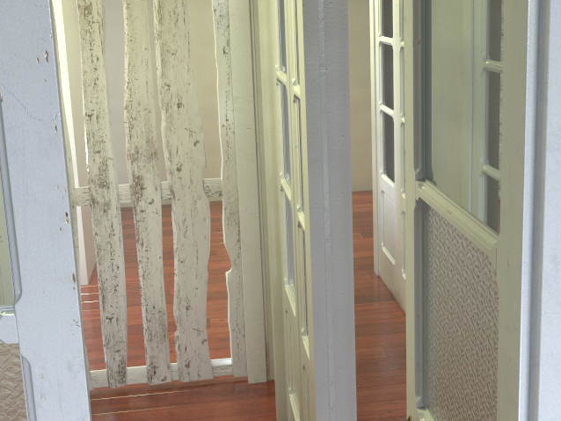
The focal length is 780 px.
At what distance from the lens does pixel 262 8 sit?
3116 mm

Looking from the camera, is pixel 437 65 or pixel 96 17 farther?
pixel 96 17

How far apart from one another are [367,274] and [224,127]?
209cm

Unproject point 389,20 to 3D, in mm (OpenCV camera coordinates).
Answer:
(702, -1226, 4947)

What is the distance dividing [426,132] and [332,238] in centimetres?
86

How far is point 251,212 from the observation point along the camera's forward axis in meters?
3.78

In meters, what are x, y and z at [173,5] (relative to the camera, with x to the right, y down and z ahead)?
(-0.49, -0.94, 3.52)

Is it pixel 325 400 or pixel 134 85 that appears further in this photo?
pixel 134 85

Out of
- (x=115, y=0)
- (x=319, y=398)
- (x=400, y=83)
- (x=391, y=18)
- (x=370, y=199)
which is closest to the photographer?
(x=319, y=398)

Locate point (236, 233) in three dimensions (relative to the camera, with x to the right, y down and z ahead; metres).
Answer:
(-0.21, 0.11, 3.86)

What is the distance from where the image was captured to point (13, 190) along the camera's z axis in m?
0.82

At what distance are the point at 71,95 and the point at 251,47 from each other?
79.1 inches

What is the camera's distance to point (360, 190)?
24.9 ft

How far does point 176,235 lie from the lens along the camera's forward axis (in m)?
3.83

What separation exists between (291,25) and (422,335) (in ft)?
4.56

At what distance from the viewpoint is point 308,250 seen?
2.19 meters

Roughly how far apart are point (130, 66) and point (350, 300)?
6.17 feet

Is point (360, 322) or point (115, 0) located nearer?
point (360, 322)

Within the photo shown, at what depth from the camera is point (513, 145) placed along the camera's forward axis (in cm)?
92

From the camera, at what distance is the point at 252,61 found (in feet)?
11.8

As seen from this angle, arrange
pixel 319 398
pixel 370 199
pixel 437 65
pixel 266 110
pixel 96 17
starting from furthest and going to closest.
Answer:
pixel 370 199 > pixel 96 17 > pixel 266 110 > pixel 319 398 > pixel 437 65

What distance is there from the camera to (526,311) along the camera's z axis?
3.10 feet

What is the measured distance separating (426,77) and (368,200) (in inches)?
235
